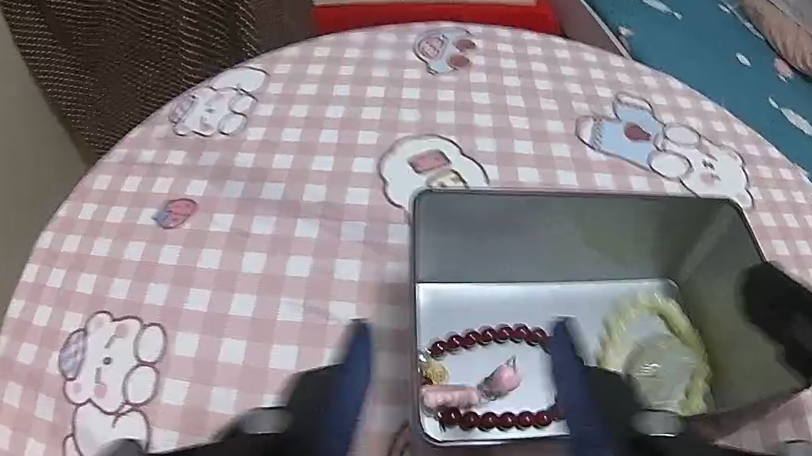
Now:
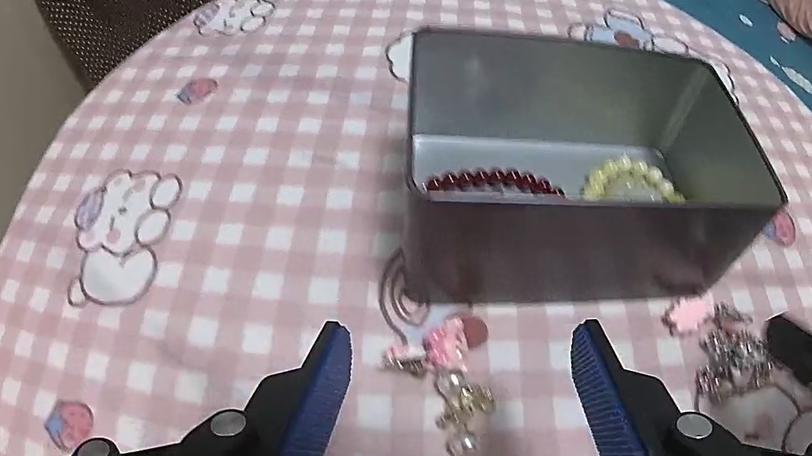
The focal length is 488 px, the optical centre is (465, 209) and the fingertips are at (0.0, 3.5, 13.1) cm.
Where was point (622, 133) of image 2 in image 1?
[638, 267]
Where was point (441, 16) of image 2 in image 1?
[437, 115]
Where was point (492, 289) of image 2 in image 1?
out of view
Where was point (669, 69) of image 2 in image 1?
[693, 209]
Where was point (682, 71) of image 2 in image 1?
[704, 211]
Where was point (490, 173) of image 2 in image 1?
[498, 331]
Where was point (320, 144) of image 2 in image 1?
[311, 291]
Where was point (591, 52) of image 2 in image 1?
[605, 201]
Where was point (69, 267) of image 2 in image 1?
[60, 421]
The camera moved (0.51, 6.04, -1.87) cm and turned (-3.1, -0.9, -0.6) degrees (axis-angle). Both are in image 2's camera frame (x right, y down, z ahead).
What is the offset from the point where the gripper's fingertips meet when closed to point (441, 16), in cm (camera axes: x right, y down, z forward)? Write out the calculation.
Match in image 1: (437, 115)
Lens distortion: too large to triangulate
Depth ~ 33.4 cm
Right of the camera ~ -1.8 cm
Down from the camera ~ -14.0 cm
Offset = (right, down, depth) - fingertips = (-1.8, -14.0, 33.4) - (0.0, 3.5, 13.1) = (-1.8, -17.5, 20.3) cm
Would the fingertips close on that exact spot? no
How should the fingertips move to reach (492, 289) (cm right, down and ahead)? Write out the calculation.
Match in image 1: out of view, so can't triangulate
Depth ~ 19.1 cm
Right of the camera = (x - centre x) * depth / focal length = (492 - 465) * 19.1 / 488 = 1.1 cm
Down from the camera = (y - centre y) * depth / focal length = (289 - 209) * 19.1 / 488 = 3.1 cm
Offset = (right, down, depth) - fingertips = (1.1, 3.1, 19.1) - (0.0, 3.5, 13.1) = (1.1, -0.4, 6.0) cm
Would the fingertips close on that exact spot? no
